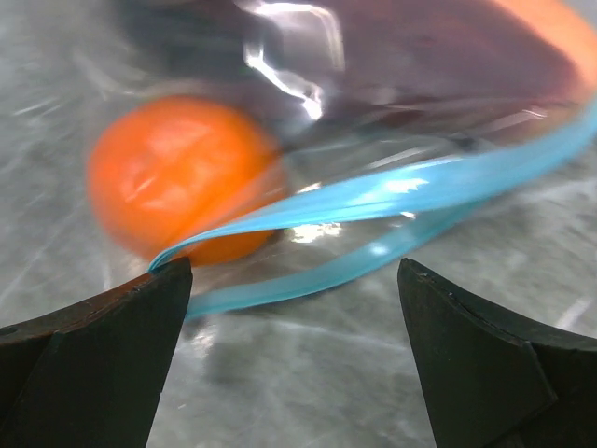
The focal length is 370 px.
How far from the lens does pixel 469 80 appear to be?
0.657ft

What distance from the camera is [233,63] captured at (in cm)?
20.8

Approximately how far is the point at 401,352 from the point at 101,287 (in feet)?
0.515

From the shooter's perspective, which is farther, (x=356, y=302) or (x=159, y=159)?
(x=356, y=302)

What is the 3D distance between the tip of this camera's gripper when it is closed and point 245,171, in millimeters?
46

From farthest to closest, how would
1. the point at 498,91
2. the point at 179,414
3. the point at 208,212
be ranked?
the point at 498,91 > the point at 179,414 > the point at 208,212

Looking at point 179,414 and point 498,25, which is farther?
point 498,25

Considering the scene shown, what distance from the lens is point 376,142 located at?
0.650 ft

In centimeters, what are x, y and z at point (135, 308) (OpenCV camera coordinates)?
(-4.8, 2.5, 10.3)

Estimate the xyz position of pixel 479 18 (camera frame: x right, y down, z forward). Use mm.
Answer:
(98, -115, 205)

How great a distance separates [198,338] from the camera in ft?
0.604

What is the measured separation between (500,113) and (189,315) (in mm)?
196

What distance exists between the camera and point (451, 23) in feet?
0.674

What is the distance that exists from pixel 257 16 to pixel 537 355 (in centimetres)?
21.8

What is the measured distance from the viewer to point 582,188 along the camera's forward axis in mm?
190

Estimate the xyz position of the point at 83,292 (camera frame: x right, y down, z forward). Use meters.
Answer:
(-0.116, 0.037, 0.190)

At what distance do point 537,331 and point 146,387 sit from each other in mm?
106

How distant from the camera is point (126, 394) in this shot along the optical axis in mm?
98

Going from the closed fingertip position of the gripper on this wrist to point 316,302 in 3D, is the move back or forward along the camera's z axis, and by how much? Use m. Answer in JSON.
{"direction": "forward", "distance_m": 0.036}

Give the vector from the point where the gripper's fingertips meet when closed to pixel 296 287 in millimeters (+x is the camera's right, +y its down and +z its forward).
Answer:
(0, 15, 37)

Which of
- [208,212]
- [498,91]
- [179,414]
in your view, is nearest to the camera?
[208,212]

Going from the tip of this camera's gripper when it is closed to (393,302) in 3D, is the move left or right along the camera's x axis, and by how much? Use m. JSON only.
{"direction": "right", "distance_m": 0.049}

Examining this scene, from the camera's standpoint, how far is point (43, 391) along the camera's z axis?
68 mm

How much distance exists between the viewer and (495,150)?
194mm

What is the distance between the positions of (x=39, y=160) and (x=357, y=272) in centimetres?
18.5

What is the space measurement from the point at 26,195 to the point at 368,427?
21.7cm

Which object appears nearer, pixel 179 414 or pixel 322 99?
pixel 179 414
